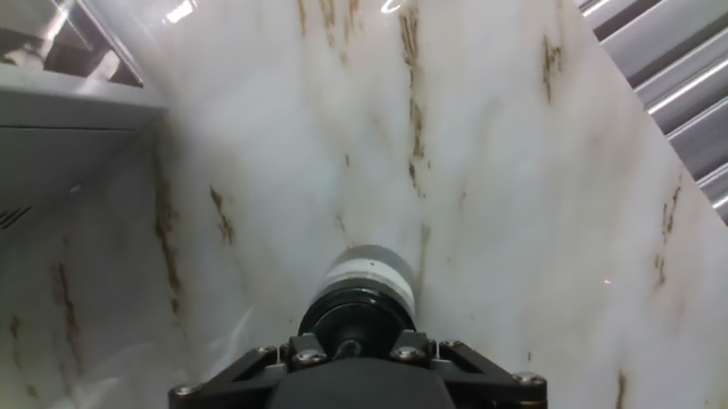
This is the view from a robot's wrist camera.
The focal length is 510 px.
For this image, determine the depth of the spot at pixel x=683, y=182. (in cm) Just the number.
34.9

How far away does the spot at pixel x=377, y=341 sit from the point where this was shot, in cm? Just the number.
24.6

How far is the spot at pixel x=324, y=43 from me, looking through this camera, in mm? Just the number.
355

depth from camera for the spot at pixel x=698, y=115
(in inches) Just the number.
13.6

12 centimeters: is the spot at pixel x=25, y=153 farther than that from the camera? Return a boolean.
True

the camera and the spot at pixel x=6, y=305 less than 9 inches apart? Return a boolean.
False

